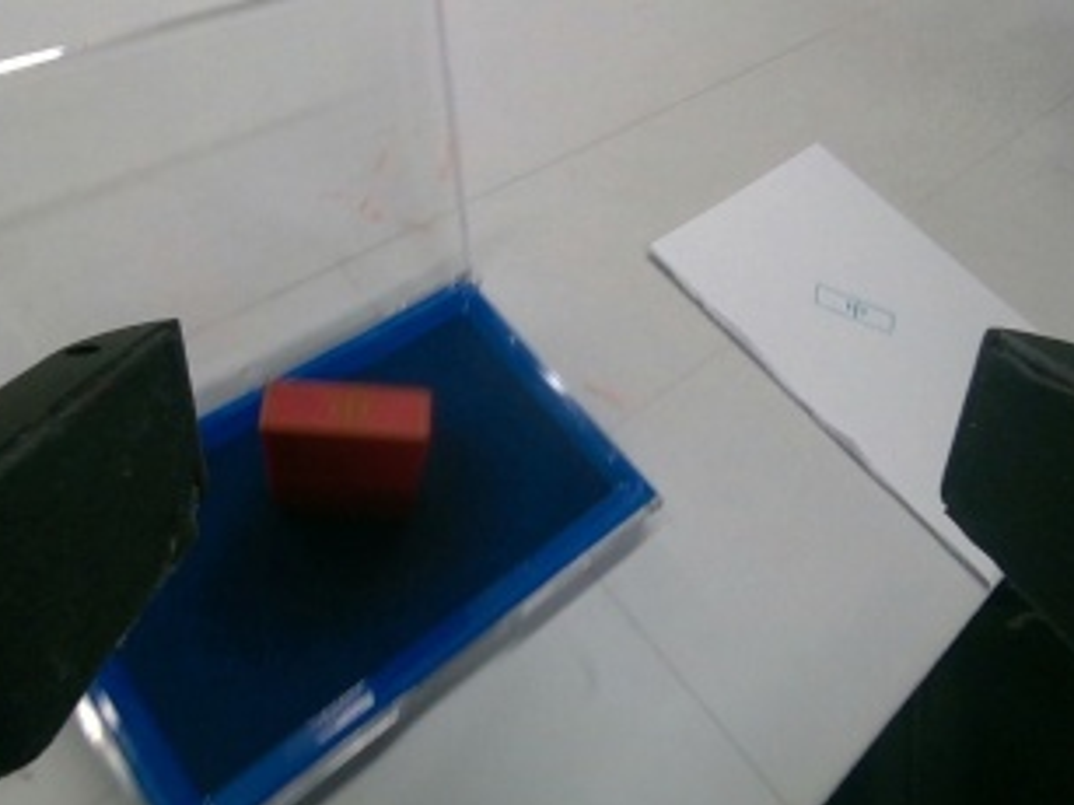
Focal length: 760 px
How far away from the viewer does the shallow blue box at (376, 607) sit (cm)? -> Depth: 17 cm.
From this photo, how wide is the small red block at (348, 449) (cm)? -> My estimate is 3 cm.
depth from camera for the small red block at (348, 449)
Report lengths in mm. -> Looks like 156 mm.
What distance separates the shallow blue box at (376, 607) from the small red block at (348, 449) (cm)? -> About 4 cm apart.
